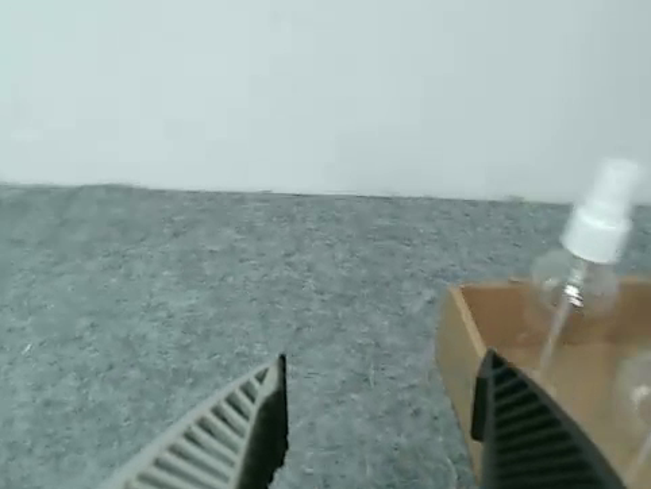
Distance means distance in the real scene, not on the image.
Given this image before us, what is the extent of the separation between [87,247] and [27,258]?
0.111ft

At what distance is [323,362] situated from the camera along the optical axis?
33.5 cm

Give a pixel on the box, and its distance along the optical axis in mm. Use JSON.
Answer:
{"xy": [463, 338], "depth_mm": 298}

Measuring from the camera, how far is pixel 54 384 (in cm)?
31.3

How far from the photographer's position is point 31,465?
0.914ft

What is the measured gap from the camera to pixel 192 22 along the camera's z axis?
1.248ft

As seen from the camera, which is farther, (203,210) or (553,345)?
(203,210)

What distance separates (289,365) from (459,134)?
0.214 metres

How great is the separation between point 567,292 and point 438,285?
0.131m

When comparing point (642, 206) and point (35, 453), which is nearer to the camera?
point (35, 453)

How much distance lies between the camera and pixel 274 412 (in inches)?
4.41

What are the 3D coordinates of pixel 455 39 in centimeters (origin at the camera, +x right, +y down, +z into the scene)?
(8.4, -13.2, 39.6)

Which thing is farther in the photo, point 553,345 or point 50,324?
point 50,324

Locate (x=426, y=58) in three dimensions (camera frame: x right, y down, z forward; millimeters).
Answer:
(66, -121, 403)

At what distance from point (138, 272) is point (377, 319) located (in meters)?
0.149

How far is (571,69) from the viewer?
41.3 cm

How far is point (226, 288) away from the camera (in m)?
0.375

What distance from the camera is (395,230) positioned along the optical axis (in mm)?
432
